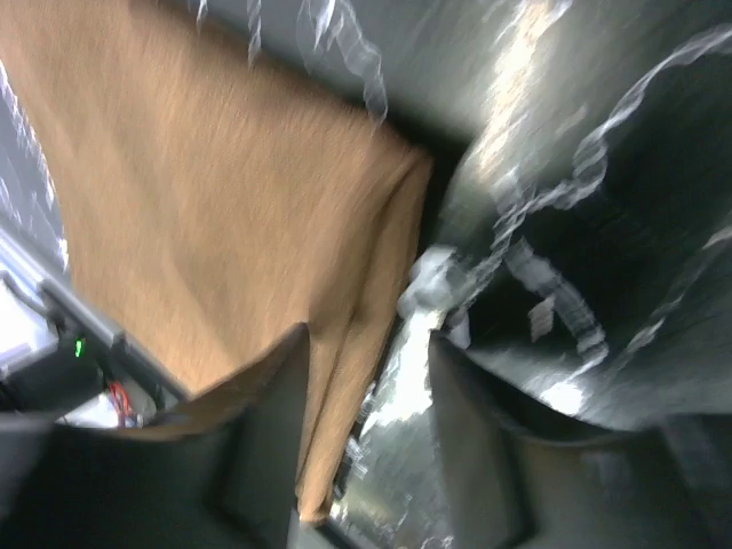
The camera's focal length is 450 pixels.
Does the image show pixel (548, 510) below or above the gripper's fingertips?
below

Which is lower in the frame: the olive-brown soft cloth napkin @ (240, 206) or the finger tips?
the finger tips

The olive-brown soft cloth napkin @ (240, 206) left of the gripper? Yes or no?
yes

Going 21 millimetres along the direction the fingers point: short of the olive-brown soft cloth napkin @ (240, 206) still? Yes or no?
yes

